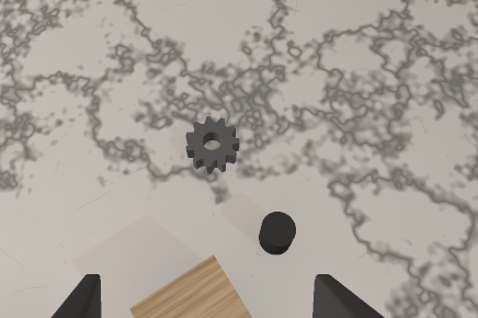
The side offset from the fingertips to the cap works out to 4.1 cm to the right.
Horizontally, the gear is offset from the gripper to the right.
The lateral shift required before the jaws line up with the surface at 172,162 is 0.6 cm to the left.
Only counting the approach direction, the cap is forward of the fingertip plane by 11.6 cm.
Along the tool axis, the gear sits beyond the tool tip by 16.3 cm.
The forward distance from the fingertips along the gripper's axis to the surface at 172,162 is 16.5 cm.
The approach depth from the fingertips to the cube at 197,311 is about 8.5 cm.
